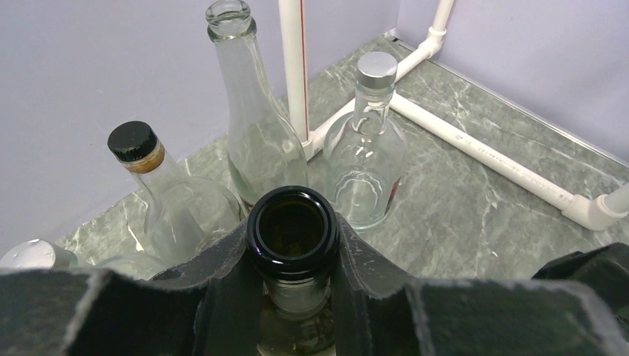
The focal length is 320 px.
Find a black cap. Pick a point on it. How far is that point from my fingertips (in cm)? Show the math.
Where the fingertips would meet: pixel (300, 217), depth: about 14.9 cm
Black cap: pixel (132, 142), depth: about 20.4 cm
Forward = object depth - fingertip depth = 20.4 - 14.9 = 5.5 cm
Right of the fingertips: about -11.0 cm
Down from the fingertips: about -4.1 cm
Straight-line distance = sqrt(forward^2 + right^2 + down^2) = sqrt(5.5^2 + (-11.0)^2 + (-4.1)^2) = 13.0 cm
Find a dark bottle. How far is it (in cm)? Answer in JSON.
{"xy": [294, 231], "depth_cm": 13.2}
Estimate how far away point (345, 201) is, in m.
0.386
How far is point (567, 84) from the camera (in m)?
0.516
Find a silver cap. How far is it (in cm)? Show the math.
Location: (376, 72)
Edge pixels: (357, 70), (396, 70)
Apparent span = 396 - 357 = 39 px
Real span: about 3.1 cm
Distance from the camera = focal length * real span / apparent span = 320 * 3.1 / 39 = 25.4 cm
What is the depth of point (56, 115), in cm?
35.3
